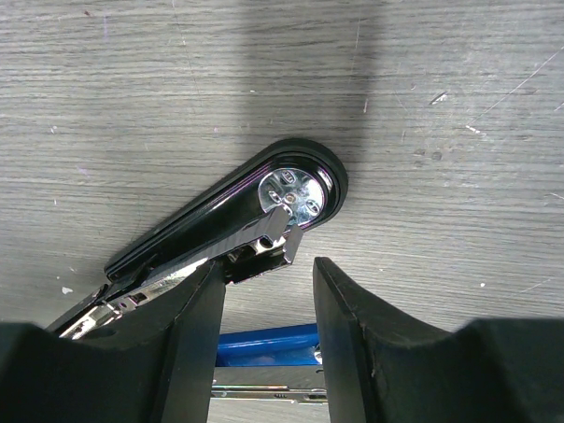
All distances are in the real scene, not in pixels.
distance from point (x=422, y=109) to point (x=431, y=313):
11 centimeters
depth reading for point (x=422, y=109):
13 centimeters
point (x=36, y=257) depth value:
23 centimeters
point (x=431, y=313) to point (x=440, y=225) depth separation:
3 centimeters
